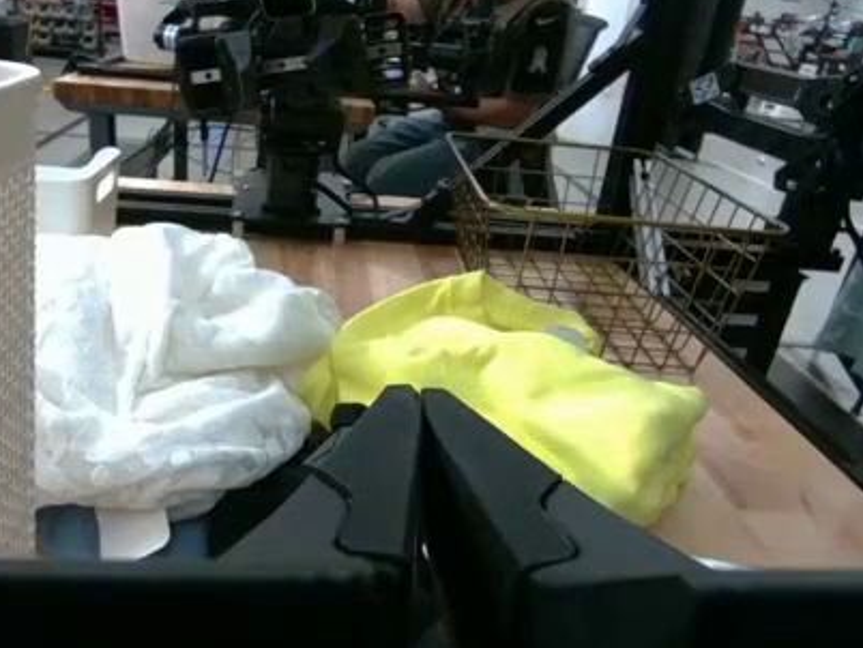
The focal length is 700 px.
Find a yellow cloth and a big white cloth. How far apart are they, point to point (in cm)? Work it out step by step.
Yellow cloth: pixel (454, 337), depth ≈ 41.5 cm
Big white cloth: pixel (177, 329), depth ≈ 38.7 cm
Gap across the image ≈ 15.8 cm
Depth gap = 41.5 - 38.7 = 2.8 cm
Straight-line distance = sqrt(gap across the image^2 + depth gap^2) = sqrt(15.8^2 + 2.8^2) = 16.0 cm
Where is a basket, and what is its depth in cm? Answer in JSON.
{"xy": [636, 252], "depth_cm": 75.8}
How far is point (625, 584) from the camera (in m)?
0.044
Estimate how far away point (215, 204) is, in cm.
80.2
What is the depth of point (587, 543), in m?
0.061
